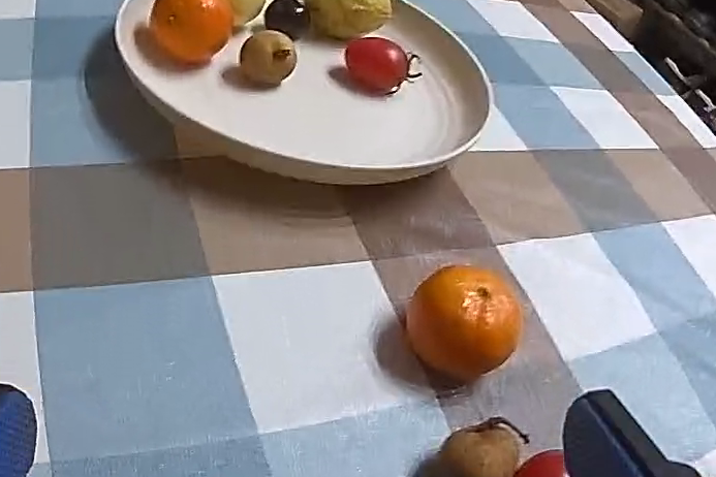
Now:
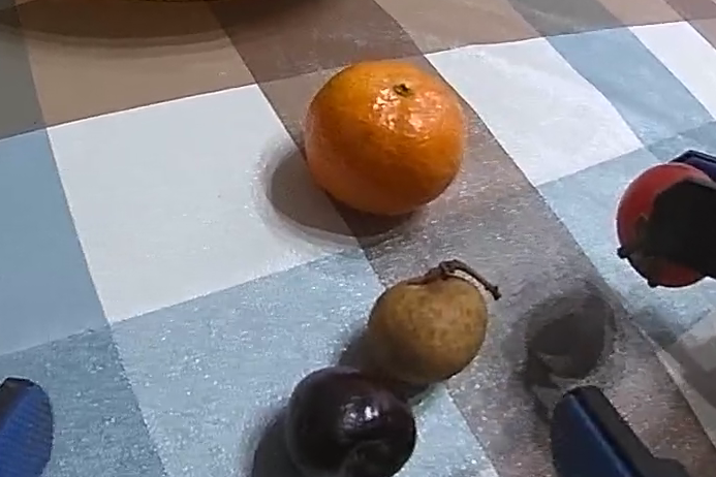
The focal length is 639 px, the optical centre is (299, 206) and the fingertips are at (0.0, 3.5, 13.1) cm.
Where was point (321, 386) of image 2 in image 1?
out of view
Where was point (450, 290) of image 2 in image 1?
[496, 437]
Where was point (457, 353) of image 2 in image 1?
out of view
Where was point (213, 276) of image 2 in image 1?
[333, 408]
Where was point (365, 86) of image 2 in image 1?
[458, 286]
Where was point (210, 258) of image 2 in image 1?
[332, 395]
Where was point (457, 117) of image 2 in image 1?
[517, 309]
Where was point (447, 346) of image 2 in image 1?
[491, 475]
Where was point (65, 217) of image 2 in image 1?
[227, 349]
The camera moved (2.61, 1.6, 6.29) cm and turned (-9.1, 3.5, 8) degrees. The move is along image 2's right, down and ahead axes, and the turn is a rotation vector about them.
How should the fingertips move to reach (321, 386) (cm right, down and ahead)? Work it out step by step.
Match in image 1: out of view, so can't triangulate
Estimated depth ≈ 11.8 cm
Right of the camera = (x − centre x) × depth / focal length = (321 − 299) × 11.8 / 639 = 0.4 cm
Down from the camera = (y − centre y) × depth / focal length = (386 − 206) × 11.8 / 639 = 3.3 cm
Offset = (right, down, depth) − fingertips = (0.4, 3.3, 11.8) − (0.0, 3.5, 13.1) = (0.4, -0.2, -1.3) cm
Would the fingertips close on that exact spot? yes
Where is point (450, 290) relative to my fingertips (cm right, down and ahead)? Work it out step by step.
Match in image 1: (496, 437)
Lens distortion: too large to triangulate
Estimated depth ≈ 13.2 cm
Right of the camera = (x − centre x) × depth / focal length = (450 − 299) × 13.2 / 639 = 3.1 cm
Down from the camera = (y − centre y) × depth / focal length = (290 − 206) × 13.2 / 639 = 1.7 cm
Offset = (right, down, depth) − fingertips = (3.1, 1.7, 13.2) − (0.0, 3.5, 13.1) = (3.1, -1.8, 0.1) cm
Would the fingertips close on that exact spot? maybe
